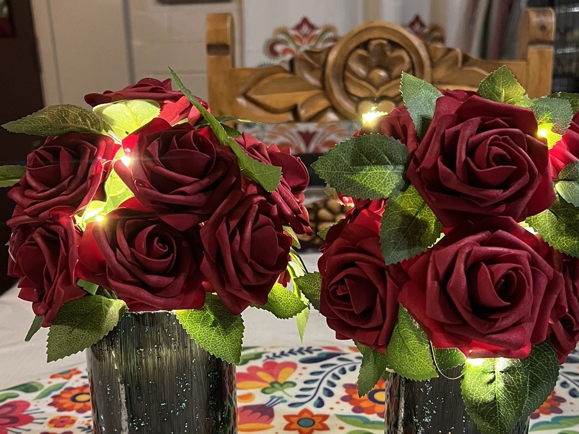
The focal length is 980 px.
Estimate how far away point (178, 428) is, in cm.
57.5
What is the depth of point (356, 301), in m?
0.517
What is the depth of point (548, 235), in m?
0.513
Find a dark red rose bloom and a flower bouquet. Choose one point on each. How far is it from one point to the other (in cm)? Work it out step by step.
Dark red rose bloom: pixel (484, 289), depth ≈ 47.7 cm
Flower bouquet: pixel (468, 274), depth ≈ 48.4 cm
Gap in the image plane ≈ 1.0 cm
Depth gap = 48.4 - 47.7 = 0.7 cm
Distance = √(gap in the image plane² + depth gap²) = √(1.0² + 0.7²) = 1.2 cm
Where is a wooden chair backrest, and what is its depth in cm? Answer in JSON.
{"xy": [360, 70], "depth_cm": 123.1}
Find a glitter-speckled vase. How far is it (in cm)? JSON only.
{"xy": [162, 424], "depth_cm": 57.2}
